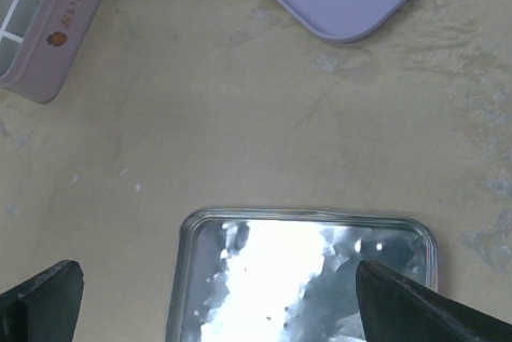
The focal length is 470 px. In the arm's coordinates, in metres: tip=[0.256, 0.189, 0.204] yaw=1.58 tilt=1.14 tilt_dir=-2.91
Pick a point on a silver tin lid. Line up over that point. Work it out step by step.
Silver tin lid: at (298, 332)
Where the gripper would land: (341, 293)
Gap right in the picture ≈ -0.031 m
Gap up in the picture ≈ -0.027 m
Picture right, in the arm's axes = (cos(yaw), sin(yaw)) = (cos(1.58), sin(1.58)) = (-0.009, 1.000)
Picture up, in the arm's axes = (-sin(yaw), cos(yaw)) = (-1.000, -0.009)
Move = gap right × picture right + gap up × picture up = -0.031 × (-0.009, 1.000) + (-0.027) × (-1.000, -0.009) = (0.027, -0.031) m
Goal = tip + move = (0.256, 0.189) + (0.027, -0.031) = (0.283, 0.158) m
Length of the move = √(0.027² + (-0.031)²) = 0.041 m
Lined up before the move (within 0.02 m)? 0.041 ≥ 0.02, so no
